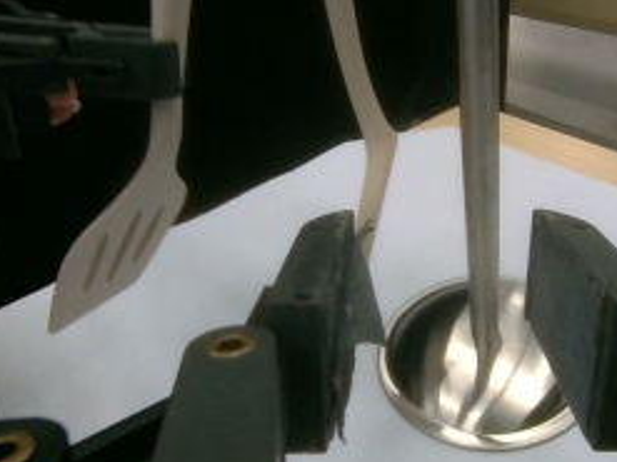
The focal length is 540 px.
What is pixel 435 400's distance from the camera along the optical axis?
1.090 ft

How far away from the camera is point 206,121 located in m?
1.073

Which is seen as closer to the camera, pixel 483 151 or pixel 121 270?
pixel 483 151

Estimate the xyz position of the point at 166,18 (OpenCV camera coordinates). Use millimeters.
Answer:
(-55, -84, 222)

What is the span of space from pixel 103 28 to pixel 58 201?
888mm

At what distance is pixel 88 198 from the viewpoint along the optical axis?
1.074m

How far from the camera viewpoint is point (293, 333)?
77 millimetres

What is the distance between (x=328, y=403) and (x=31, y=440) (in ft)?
0.120

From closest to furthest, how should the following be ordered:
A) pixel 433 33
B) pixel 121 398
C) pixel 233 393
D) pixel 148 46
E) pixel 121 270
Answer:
pixel 233 393 → pixel 148 46 → pixel 121 270 → pixel 121 398 → pixel 433 33

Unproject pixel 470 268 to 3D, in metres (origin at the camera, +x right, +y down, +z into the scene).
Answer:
(0.095, 0.022, 0.307)

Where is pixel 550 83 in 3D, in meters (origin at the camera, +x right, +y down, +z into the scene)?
(1.018, -0.622, 2.145)

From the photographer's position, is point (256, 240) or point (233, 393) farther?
point (256, 240)

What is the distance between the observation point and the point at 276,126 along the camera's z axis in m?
1.167

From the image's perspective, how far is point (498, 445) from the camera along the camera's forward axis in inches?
11.83

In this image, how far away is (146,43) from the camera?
0.220 m

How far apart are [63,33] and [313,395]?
8.56 inches

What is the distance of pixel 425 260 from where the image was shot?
0.441m

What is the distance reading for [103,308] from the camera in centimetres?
46.6

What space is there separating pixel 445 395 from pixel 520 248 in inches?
6.24

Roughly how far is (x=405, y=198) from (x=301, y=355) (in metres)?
0.451

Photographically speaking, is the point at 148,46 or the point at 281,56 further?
the point at 281,56

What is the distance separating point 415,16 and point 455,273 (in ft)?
3.711

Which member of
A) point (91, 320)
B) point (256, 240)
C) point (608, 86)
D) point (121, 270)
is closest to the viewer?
point (121, 270)
